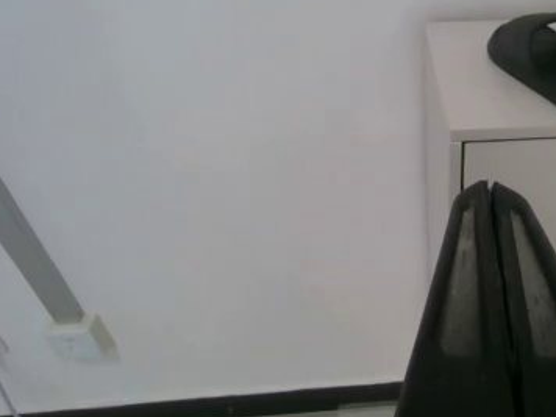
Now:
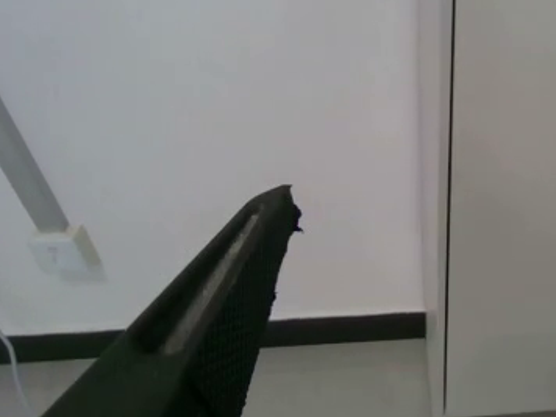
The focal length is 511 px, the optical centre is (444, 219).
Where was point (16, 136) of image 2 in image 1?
[33, 241]
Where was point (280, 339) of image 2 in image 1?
[289, 409]
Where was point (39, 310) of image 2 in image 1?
[55, 389]
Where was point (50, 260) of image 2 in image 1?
[66, 349]
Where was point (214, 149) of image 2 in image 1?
[225, 245]
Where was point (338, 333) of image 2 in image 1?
[346, 401]
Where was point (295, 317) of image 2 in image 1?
[305, 388]
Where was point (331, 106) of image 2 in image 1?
[339, 205]
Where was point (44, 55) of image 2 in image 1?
[60, 169]
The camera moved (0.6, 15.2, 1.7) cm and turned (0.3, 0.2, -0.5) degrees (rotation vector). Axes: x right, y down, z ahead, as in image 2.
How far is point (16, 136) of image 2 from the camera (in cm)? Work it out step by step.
Match in image 1: (33, 241)
Lens distortion: small
Without the rotation = (33, 241) rotated by (-0.3, -0.2, 0.5) degrees = (30, 240)
Disparity in y = 240 - 136 = 104 px
Pixels from centre = 240 - 219 = 21 px
Depth = (focal length * move down - pixels from centre * move ahead) / disparity = (511 * 15.2 - 21 * 1.7) / 104 = (7767.2 - 35.7) / 104 = 7731.5 / 104 = 74.3 cm
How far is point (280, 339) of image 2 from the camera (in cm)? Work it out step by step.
Match in image 1: (289, 409)
Lens distortion: small
Without the rotation = (289, 409) rotated by (-0.3, -0.2, 0.5) degrees = (285, 411)
Disparity in y = 411 - 339 = 72 px
Pixels from centre = 411 - 219 = 192 px
Depth = (focal length * move down - pixels from centre * move ahead) / disparity = (511 * 15.2 - 192 * 1.7) / 72 = (7767.2 - 326.4) / 72 = 7440.8 / 72 = 103.3 cm
